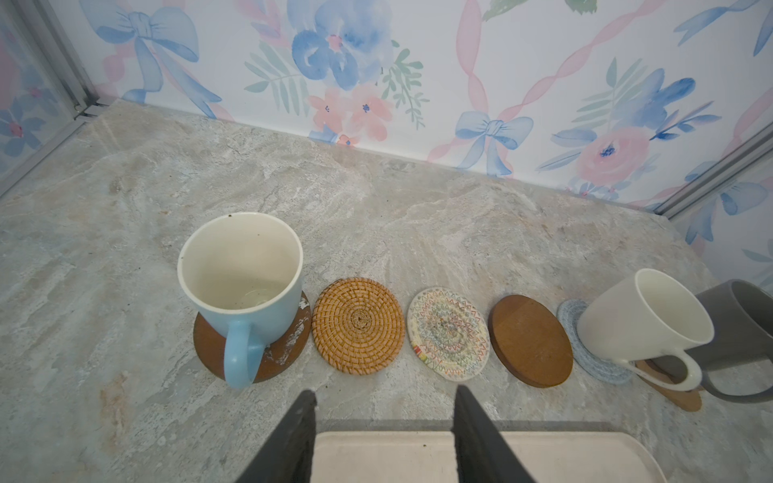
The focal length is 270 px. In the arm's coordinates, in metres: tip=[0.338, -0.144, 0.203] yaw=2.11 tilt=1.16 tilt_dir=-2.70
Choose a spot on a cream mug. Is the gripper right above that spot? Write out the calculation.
Cream mug: at (648, 319)
Where the gripper would land: (329, 452)
Gap right in the image ≈ 0.306 m
Gap up in the image ≈ 0.101 m
Image right, in the arm's axes = (cos(yaw), sin(yaw)) = (cos(2.11), sin(2.11)) = (-0.513, 0.858)
Image up, in the arm's axes = (-sin(yaw), cos(yaw)) = (-0.858, -0.513)
Move = gap right * image right + gap up * image up = 0.306 * (-0.513, 0.858) + 0.101 * (-0.858, -0.513) = (-0.244, 0.211) m
New position = tip + move = (0.338, -0.144) + (-0.244, 0.211) = (0.094, 0.067) m
Distance to move = sqrt((-0.244)^2 + 0.211^2) = 0.323 m
Lined up (within 0.02 m)? 0.323 >= 0.02, so no
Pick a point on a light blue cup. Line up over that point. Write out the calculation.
Light blue cup: at (240, 262)
Where the gripper would land: (329, 452)
Gap right in the image ≈ -0.101 m
Gap up in the image ≈ 0.127 m
Image right, in the arm's axes = (cos(yaw), sin(yaw)) = (cos(2.11), sin(2.11)) = (-0.513, 0.858)
Image up, in the arm's axes = (-sin(yaw), cos(yaw)) = (-0.858, -0.513)
Move = gap right * image right + gap up * image up = -0.101 * (-0.513, 0.858) + 0.127 * (-0.858, -0.513) = (-0.057, -0.152) m
New position = tip + move = (0.338, -0.144) + (-0.057, -0.152) = (0.281, -0.296) m
Distance to move = sqrt((-0.057)^2 + (-0.152)^2) = 0.162 m
Lined up before the move (within 0.02 m)? 0.162 >= 0.02, so no
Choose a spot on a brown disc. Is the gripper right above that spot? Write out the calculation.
Brown disc: at (530, 341)
Where the gripper would land: (329, 452)
Gap right in the image ≈ 0.236 m
Gap up in the image ≈ 0.107 m
Image right, in the arm's axes = (cos(yaw), sin(yaw)) = (cos(2.11), sin(2.11)) = (-0.513, 0.858)
Image up, in the arm's axes = (-sin(yaw), cos(yaw)) = (-0.858, -0.513)
Move = gap right * image right + gap up * image up = 0.236 * (-0.513, 0.858) + 0.107 * (-0.858, -0.513) = (-0.213, 0.148) m
New position = tip + move = (0.338, -0.144) + (-0.213, 0.148) = (0.125, 0.004) m
Distance to move = sqrt((-0.213)^2 + 0.148^2) = 0.259 m
Lined up (within 0.02 m)? 0.259 >= 0.02, so no
